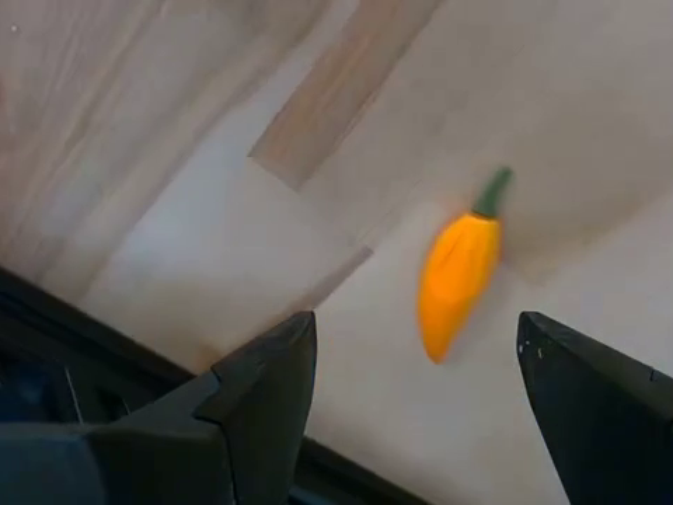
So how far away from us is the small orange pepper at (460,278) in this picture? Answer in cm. 12.5
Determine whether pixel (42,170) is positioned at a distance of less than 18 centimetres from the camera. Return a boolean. True
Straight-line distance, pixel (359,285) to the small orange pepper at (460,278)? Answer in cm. 3.1
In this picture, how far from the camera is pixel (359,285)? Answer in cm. 13.9
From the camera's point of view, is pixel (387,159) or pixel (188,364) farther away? pixel (188,364)
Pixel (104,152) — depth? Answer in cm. 12.5
